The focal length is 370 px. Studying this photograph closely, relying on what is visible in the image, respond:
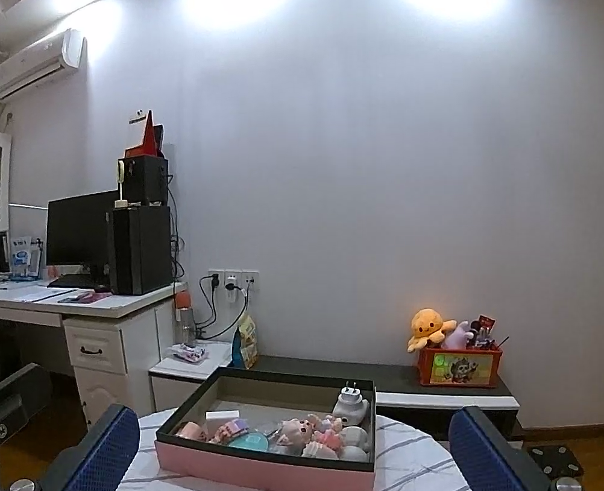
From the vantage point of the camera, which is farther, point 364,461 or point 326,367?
point 326,367

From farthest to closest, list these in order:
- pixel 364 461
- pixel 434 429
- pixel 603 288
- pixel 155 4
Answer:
1. pixel 155 4
2. pixel 603 288
3. pixel 434 429
4. pixel 364 461

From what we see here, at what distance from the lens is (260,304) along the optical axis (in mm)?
1604

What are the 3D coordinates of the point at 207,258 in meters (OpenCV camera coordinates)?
(-0.426, 0.053, 1.639)

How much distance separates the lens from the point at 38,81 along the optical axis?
5.766ft

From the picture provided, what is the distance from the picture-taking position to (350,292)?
1.529m

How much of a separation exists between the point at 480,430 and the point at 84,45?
99.46 inches

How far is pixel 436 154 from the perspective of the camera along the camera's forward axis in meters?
1.441

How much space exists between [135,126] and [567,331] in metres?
2.106

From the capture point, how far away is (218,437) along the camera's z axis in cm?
41.5

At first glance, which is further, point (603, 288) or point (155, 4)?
point (155, 4)

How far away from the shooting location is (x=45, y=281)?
5.654 feet

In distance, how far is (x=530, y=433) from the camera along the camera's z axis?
1369mm

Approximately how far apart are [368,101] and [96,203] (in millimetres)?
1312

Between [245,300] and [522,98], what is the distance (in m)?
1.551

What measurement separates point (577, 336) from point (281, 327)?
139.4cm

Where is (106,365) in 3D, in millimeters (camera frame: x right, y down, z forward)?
(-719, 418, 1172)

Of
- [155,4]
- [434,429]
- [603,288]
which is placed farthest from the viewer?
[155,4]

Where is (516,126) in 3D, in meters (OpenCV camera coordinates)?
(0.923, -0.552, 1.366)

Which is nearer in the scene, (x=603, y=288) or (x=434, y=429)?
(x=434, y=429)

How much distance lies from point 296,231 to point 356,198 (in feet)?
0.938

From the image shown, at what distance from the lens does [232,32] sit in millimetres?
1579

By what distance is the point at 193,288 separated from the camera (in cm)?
164.8
